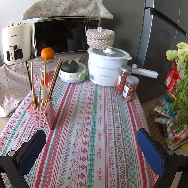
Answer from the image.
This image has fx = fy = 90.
* **the spot at column 24, row 81 or the white electric pot at column 108, row 68 farther away:** the spot at column 24, row 81
* **the green squash at column 70, row 69 range from camera:** 57.1 cm
* **less depth (the white spoon at column 43, row 92 vs the spot at column 25, row 94):** the white spoon at column 43, row 92
* **viewer distance to the spot at column 51, row 130:** 35.4 cm
